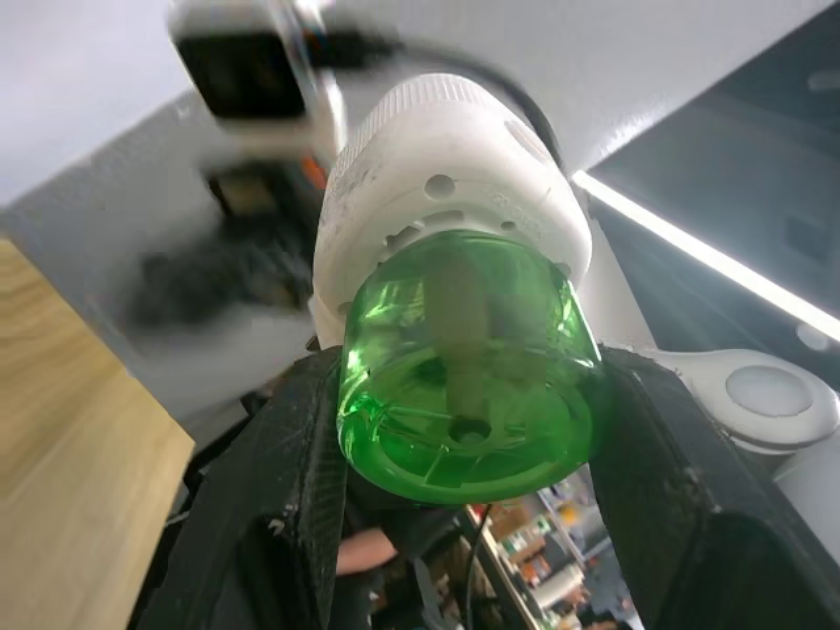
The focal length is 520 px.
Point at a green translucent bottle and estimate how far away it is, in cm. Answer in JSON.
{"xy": [474, 399], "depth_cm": 7.7}
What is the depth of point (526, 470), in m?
0.08
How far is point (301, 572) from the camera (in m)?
0.06
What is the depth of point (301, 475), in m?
0.06
